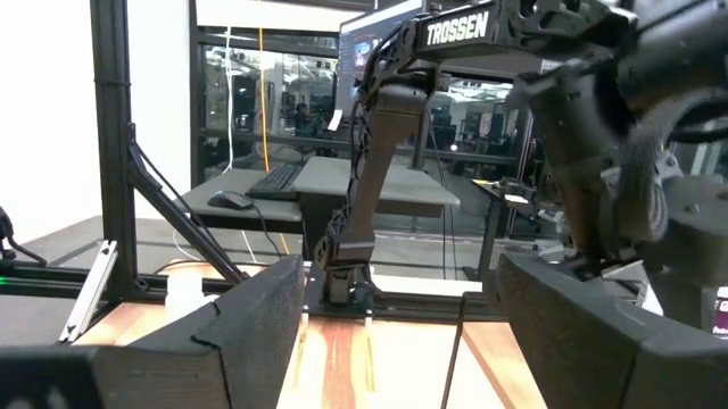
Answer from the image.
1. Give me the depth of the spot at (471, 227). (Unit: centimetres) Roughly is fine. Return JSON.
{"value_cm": 367}
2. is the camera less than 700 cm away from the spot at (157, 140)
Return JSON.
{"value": true}
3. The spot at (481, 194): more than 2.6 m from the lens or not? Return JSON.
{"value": true}
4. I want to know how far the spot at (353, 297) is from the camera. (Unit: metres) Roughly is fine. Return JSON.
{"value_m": 0.65}
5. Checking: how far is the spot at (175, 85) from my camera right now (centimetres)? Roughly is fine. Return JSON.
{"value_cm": 321}
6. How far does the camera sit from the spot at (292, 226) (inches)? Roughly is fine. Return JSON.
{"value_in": 40}
